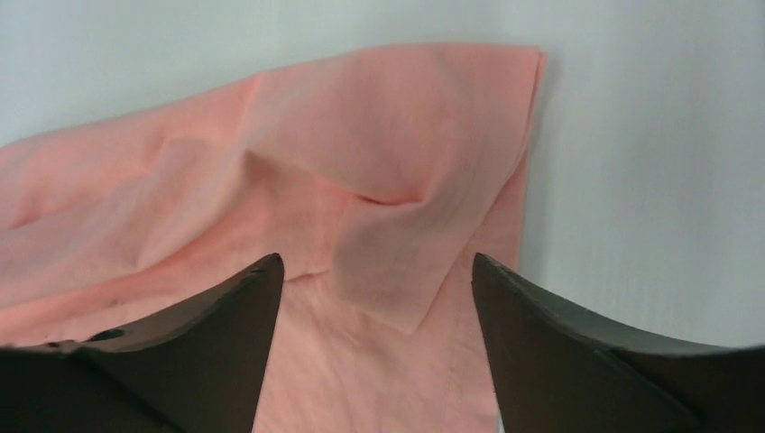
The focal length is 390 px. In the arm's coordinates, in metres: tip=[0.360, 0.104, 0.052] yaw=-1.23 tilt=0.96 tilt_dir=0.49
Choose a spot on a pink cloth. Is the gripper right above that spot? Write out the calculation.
Pink cloth: pixel (341, 162)
Going straight down, the gripper lands at: (389, 259)
Gap right in the picture ≈ -0.021 m
Gap up in the picture ≈ 0.042 m
Picture right, in the arm's axes = (cos(yaw), sin(yaw)) = (cos(-1.23), sin(-1.23)) = (0.334, -0.942)
Picture up, in the arm's axes = (-sin(yaw), cos(yaw)) = (0.942, 0.334)
Move = gap right × picture right + gap up × picture up = -0.021 × (0.334, -0.942) + 0.042 × (0.942, 0.334) = (0.033, 0.034) m
Target = tip + move = (0.360, 0.104) + (0.033, 0.034) = (0.393, 0.138) m
Distance to move = √(0.033² + 0.034²) = 0.047 m
Lined up (within 0.02 m)? 0.047 ≥ 0.02, so no
